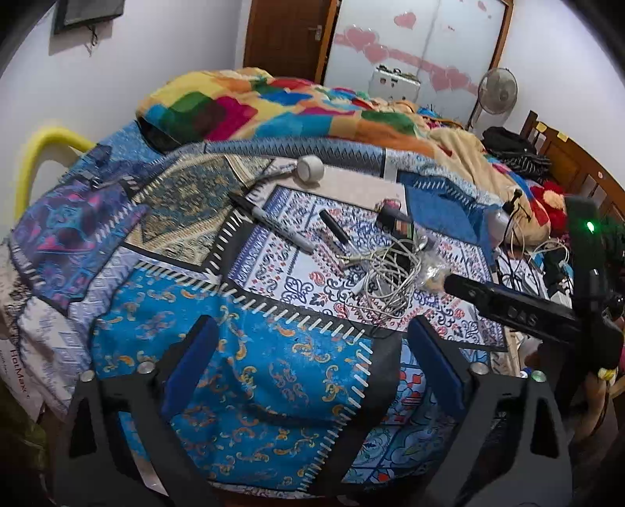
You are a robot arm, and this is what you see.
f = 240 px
open gripper how much for the white tape roll?
~4.0 cm

Tell me which of the colourful quilt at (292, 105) and the white tape roll sits nearer to the lens.
the white tape roll

Let me check the distance from the colourful quilt to the white tape roll at (310, 167).
~38.4 cm

